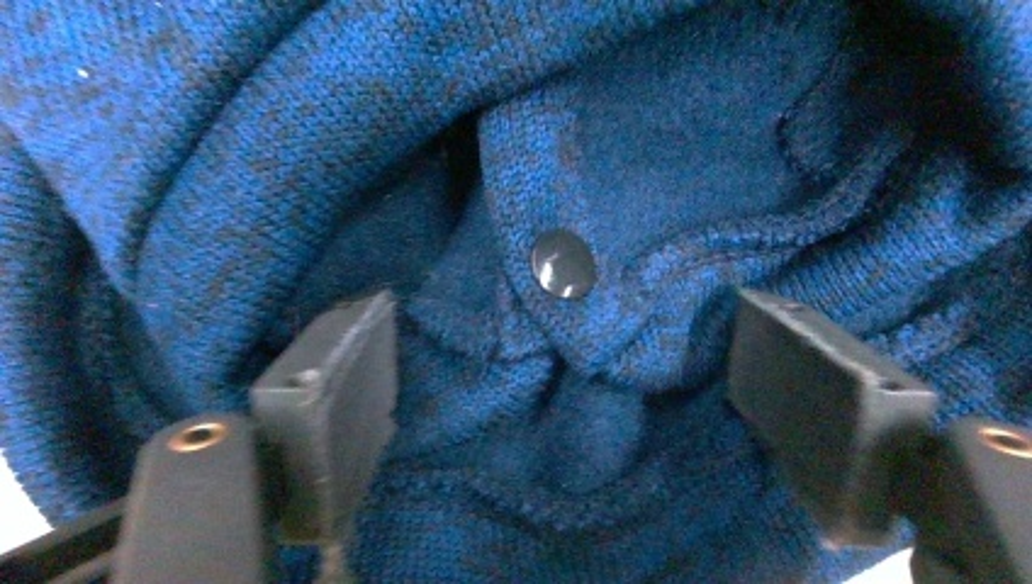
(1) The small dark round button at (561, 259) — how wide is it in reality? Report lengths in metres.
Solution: About 0.011m
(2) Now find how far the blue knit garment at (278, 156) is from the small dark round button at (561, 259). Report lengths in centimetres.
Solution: About 4.9cm
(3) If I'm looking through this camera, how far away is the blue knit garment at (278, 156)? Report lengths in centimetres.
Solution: About 7.9cm
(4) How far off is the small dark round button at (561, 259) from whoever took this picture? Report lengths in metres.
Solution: About 0.096m
